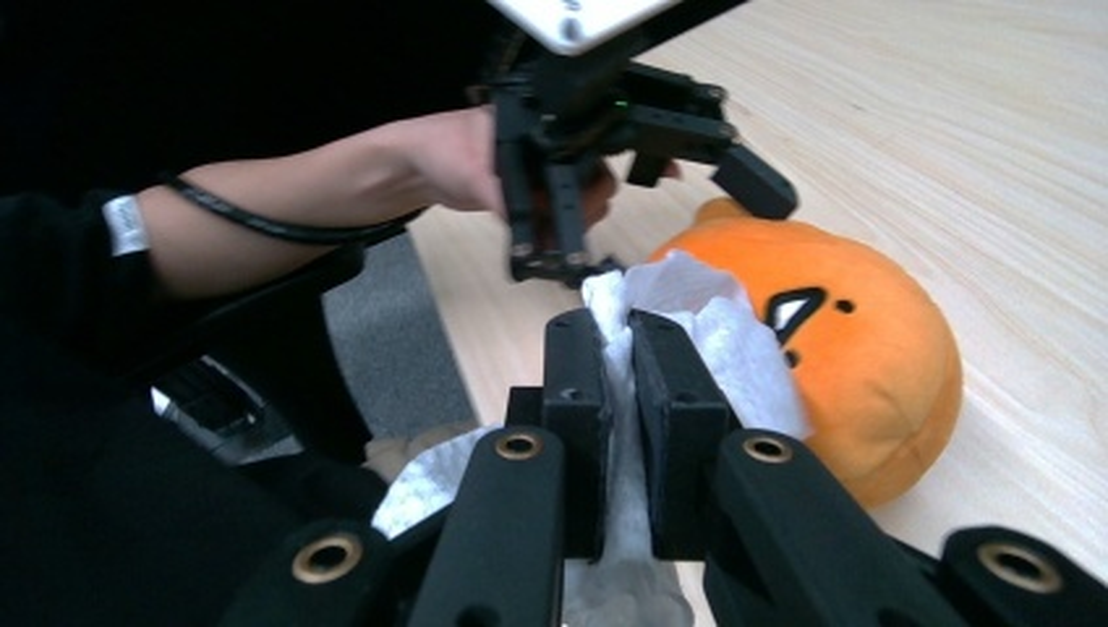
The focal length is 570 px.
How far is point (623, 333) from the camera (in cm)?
10.6
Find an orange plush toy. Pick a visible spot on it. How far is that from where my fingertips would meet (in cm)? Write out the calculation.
Where the fingertips would meet: pixel (598, 346), depth ≈ 11.2 cm
Orange plush toy: pixel (855, 320), depth ≈ 17.9 cm
Forward = object depth − fingertip depth = 17.9 − 11.2 = 6.7 cm
Right of the fingertips ≈ 8.7 cm
Down from the fingertips ≈ -0.4 cm
Distance = √(forward² + right² + down²) = √(6.7² + 8.7² + (-0.4)²) = 11.0 cm
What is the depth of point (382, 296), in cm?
152.8
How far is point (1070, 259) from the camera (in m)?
0.285
